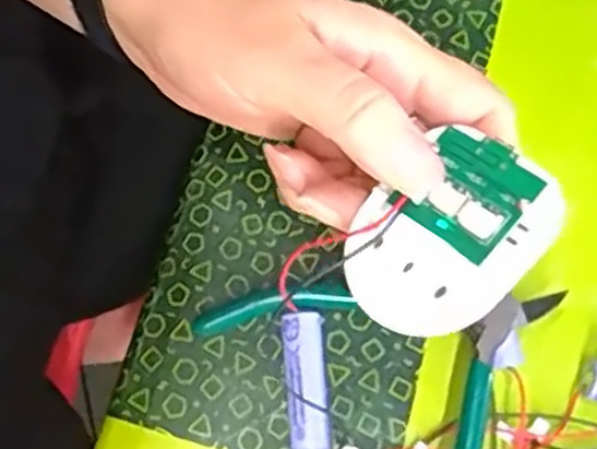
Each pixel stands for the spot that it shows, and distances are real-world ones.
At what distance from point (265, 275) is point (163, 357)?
0.048 m

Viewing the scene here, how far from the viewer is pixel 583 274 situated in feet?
1.086

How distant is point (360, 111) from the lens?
0.224m

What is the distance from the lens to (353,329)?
319 millimetres

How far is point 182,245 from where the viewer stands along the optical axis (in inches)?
12.64

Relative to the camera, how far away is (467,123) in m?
0.240

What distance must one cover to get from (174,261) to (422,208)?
0.397ft

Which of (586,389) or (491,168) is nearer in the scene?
(491,168)

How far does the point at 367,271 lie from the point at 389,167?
0.030 meters

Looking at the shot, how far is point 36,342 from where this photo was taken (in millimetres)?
485

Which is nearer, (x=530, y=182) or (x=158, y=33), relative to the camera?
(x=530, y=182)

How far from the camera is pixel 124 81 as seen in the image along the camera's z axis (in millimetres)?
427

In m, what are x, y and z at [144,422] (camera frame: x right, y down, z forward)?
(-0.055, 0.069, 0.303)

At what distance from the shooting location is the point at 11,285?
15.77 inches

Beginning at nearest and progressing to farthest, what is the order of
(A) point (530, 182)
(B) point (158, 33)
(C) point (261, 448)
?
1. (A) point (530, 182)
2. (B) point (158, 33)
3. (C) point (261, 448)

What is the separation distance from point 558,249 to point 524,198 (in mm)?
119

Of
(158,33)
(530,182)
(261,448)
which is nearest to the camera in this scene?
(530,182)

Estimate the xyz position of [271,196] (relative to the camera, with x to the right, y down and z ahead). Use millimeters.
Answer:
(-11, -11, 326)

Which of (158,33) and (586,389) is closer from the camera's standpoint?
(158,33)

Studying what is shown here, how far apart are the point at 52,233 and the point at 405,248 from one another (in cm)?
23.7

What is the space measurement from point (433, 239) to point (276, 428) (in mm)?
113

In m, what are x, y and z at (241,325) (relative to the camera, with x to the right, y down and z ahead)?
(-0.021, 0.037, 0.314)

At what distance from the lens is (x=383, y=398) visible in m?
0.316
